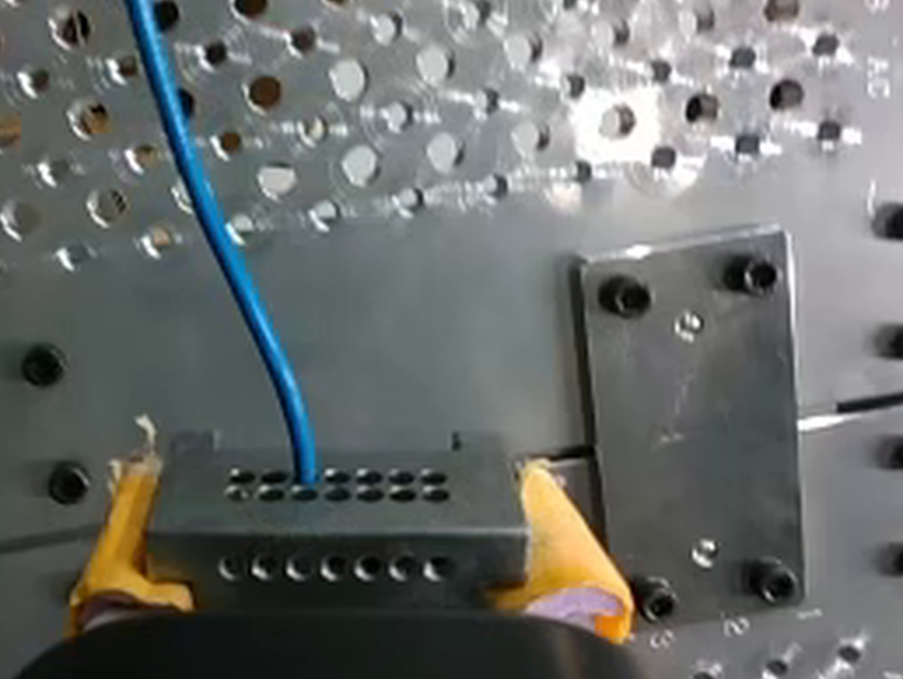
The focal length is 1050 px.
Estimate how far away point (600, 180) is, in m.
0.25
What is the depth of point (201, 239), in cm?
24.7
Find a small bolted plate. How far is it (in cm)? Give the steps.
Position in the image: (694, 344)
Opposite edges: (680, 244), (724, 613)
Size in pixels = √((724 - 680)² + (613 - 244)²) = 372 px
True size ≈ 9.6 cm
Depth = focal length · true size / size in pixels = 1050 · 9.6 / 372 = 27.1 cm
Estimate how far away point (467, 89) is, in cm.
24.3
